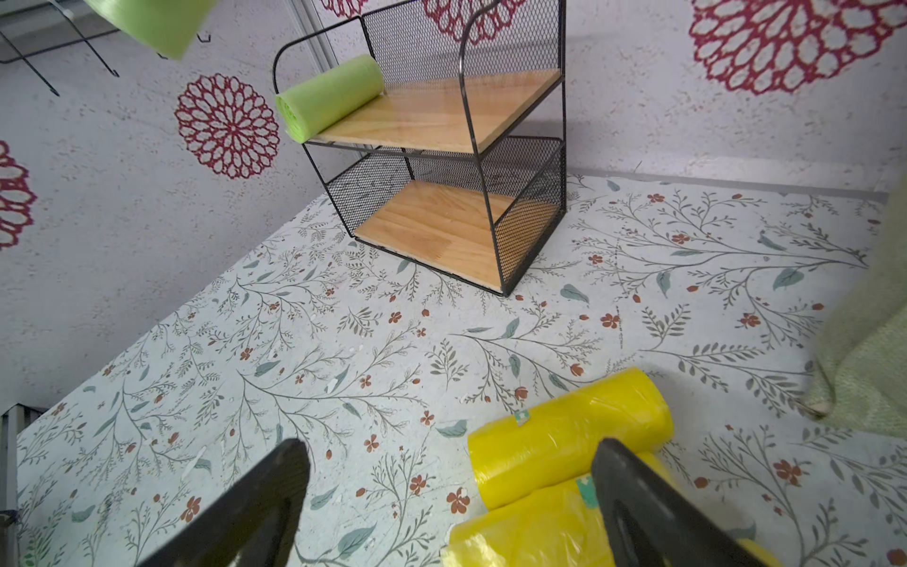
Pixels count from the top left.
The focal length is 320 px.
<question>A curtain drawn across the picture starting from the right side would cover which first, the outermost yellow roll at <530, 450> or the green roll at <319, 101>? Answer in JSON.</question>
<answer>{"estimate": "the outermost yellow roll"}</answer>
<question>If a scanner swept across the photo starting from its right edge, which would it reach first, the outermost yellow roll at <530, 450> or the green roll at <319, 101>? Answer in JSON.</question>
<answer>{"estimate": "the outermost yellow roll"}</answer>
